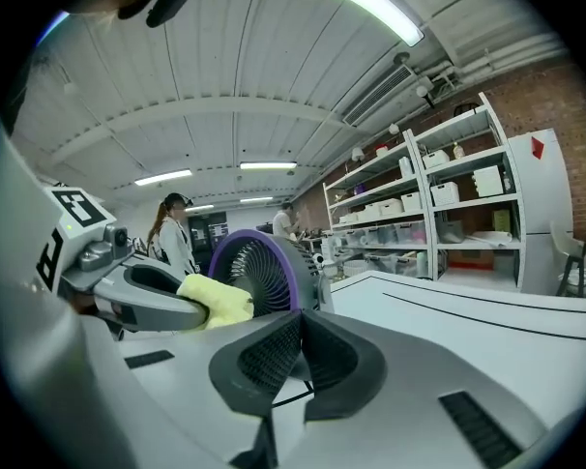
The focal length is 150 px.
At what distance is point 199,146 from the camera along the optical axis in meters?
2.396

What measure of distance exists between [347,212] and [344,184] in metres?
0.763

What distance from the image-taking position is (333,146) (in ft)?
10.285

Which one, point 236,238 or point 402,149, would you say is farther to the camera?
point 402,149

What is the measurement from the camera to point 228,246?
18.6 cm

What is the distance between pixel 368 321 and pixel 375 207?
2121 millimetres

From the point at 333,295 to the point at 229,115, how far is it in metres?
2.754

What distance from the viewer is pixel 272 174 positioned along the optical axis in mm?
4336

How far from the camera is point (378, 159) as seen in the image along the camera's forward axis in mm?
1767

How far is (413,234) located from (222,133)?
3.404 m

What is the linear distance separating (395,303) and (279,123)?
293.2 cm

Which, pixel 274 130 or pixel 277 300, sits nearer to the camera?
pixel 277 300

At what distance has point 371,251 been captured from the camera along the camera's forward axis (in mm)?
2304

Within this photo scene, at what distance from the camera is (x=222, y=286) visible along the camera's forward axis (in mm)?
131

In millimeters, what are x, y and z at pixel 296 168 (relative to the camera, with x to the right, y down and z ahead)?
(87, -1967, 4160)

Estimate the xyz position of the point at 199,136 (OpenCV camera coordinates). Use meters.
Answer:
(-1.707, -1.769, 2.144)

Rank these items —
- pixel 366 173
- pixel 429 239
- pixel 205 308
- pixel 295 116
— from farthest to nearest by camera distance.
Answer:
1. pixel 366 173
2. pixel 295 116
3. pixel 429 239
4. pixel 205 308

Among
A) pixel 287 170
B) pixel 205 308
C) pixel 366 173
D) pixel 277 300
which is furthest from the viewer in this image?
pixel 287 170

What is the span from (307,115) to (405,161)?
62.15 inches

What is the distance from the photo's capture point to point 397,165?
6.487 feet

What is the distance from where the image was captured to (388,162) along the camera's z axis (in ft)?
6.153

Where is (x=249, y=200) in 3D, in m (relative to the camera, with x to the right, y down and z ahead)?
(-1.692, -1.329, 5.579)

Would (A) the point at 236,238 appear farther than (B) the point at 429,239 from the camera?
No
